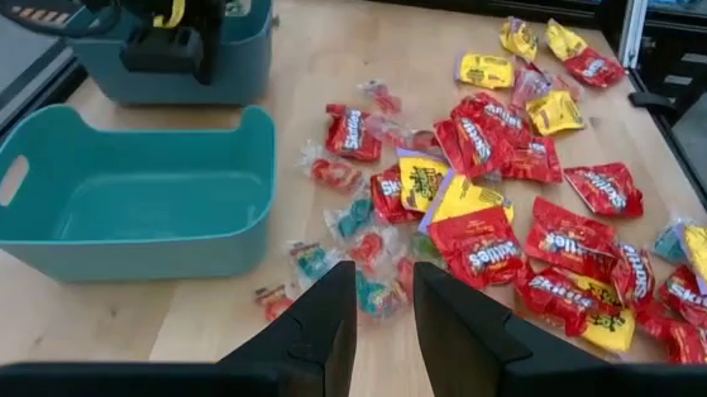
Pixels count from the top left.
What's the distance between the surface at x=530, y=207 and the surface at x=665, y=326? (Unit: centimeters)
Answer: roughly 15.1 cm
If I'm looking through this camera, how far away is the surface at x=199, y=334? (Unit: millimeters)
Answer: 307 mm, roughly.
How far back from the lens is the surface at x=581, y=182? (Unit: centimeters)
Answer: 44.0 cm.
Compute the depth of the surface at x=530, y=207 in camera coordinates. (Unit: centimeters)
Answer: 41.7 cm.
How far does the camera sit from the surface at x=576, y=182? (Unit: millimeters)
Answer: About 441 mm.
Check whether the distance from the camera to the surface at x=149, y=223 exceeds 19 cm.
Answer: Yes.
